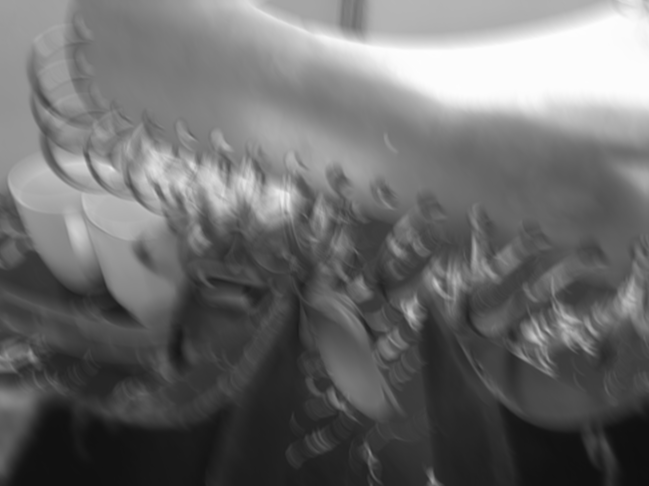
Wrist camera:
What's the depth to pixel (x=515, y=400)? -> ~7.2 centimeters.
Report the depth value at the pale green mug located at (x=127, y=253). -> ~40.5 centimeters.
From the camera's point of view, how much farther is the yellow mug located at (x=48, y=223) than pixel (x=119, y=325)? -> ~6.9 centimeters.
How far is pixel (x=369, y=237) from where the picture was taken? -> ~58.7 centimeters.
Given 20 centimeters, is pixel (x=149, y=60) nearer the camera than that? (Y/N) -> Y.
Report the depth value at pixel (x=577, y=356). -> ~46.7 centimeters.
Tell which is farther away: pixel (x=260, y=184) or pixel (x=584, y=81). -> Pixel (x=260, y=184).
